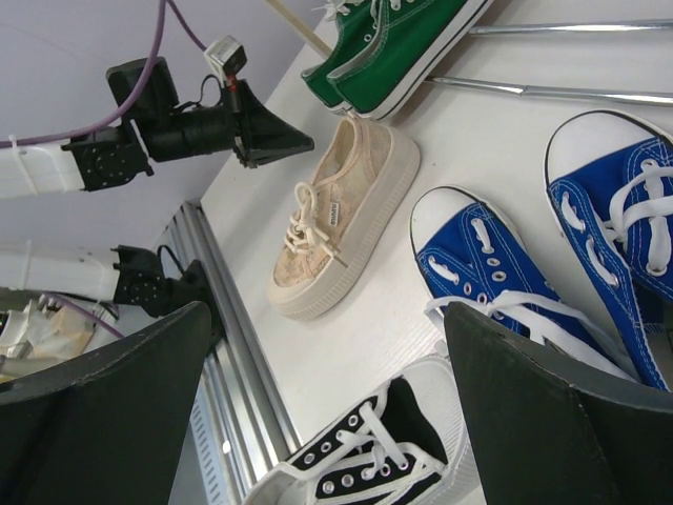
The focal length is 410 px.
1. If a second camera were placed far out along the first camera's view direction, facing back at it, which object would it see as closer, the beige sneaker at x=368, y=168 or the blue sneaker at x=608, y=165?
the beige sneaker
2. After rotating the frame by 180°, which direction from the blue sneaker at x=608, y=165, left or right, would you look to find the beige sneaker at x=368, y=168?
right
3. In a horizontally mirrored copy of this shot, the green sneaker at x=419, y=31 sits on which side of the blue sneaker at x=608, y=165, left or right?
right
